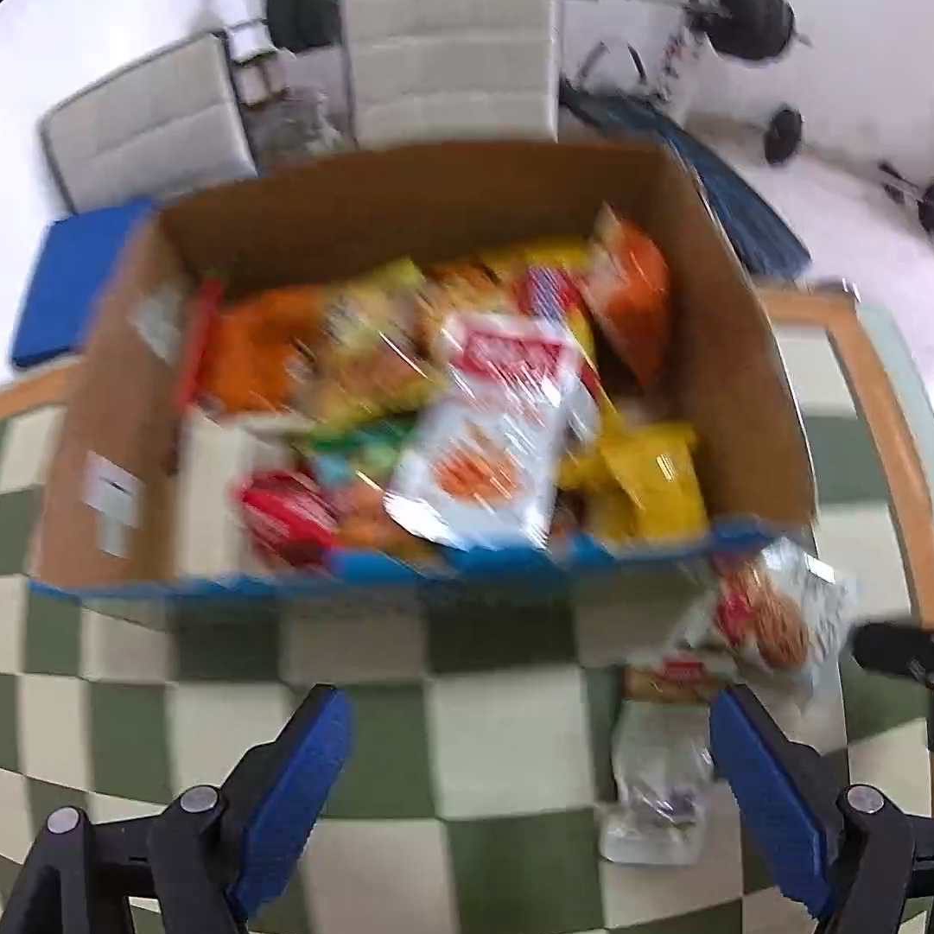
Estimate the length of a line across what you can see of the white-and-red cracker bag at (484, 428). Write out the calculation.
Actual size ≈ 6.8 cm
Endpoints: (426, 409), (562, 455)
Size in pixels = √((562 - 426)² + (455 - 409)²) = 144 px
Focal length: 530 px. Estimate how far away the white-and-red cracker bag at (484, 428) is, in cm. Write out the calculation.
Depth = focal length · actual size / size in pixels = 530 · 6.8 / 144 = 25.0 cm
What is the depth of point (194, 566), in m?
0.227
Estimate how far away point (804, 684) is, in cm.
25.5
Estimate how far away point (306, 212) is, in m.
0.268
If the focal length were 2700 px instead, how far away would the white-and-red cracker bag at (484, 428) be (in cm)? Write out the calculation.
Depth = focal length · actual size / size in pixels = 2700 · 6.8 / 144 = 127.5 cm
